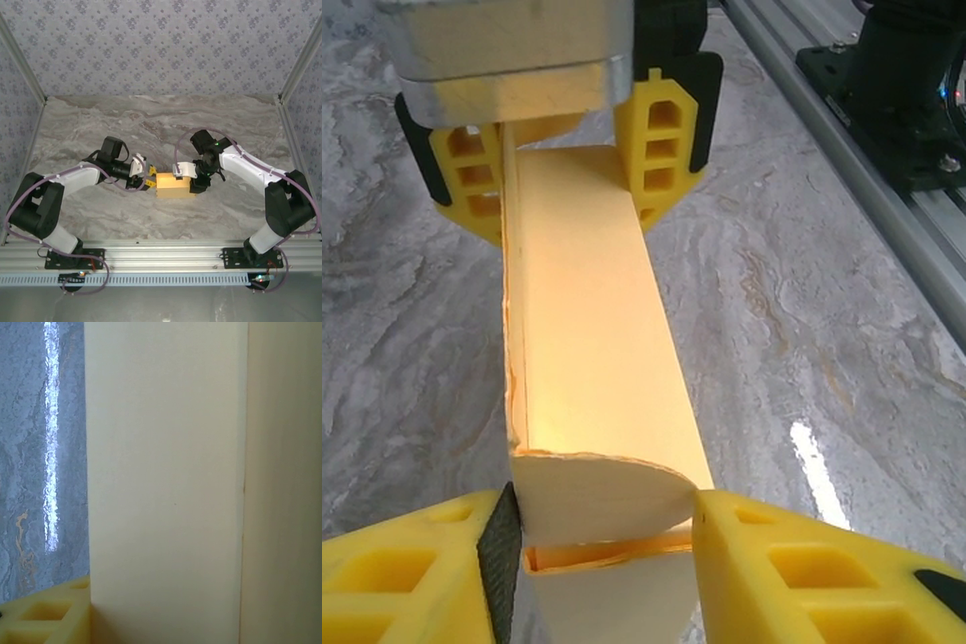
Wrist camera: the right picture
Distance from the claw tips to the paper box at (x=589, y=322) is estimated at 2 in.
